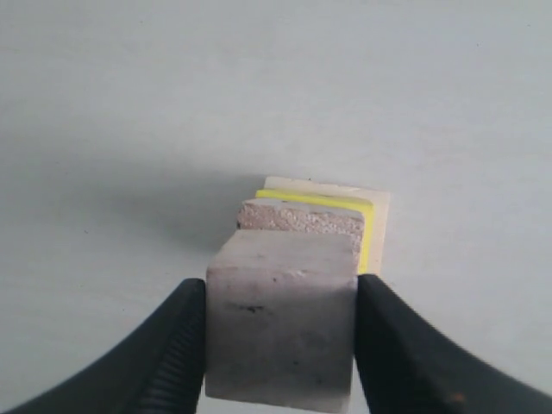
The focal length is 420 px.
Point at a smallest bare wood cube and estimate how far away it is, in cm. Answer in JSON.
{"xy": [282, 286], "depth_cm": 10.5}
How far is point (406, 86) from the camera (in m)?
0.336
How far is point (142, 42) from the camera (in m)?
0.385
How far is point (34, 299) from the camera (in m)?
0.415
